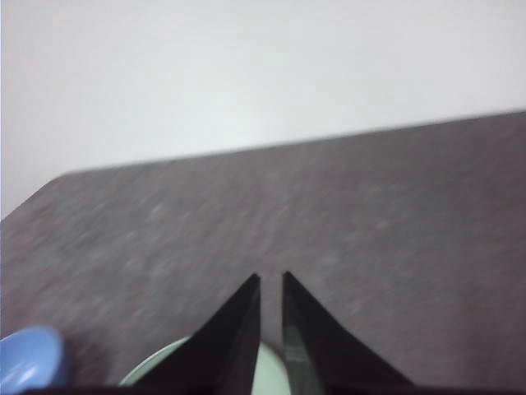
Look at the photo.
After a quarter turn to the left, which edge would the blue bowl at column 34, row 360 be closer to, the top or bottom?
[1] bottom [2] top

[1]

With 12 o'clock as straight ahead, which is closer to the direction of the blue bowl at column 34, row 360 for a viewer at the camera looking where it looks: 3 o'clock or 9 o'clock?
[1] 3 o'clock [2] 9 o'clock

[2]

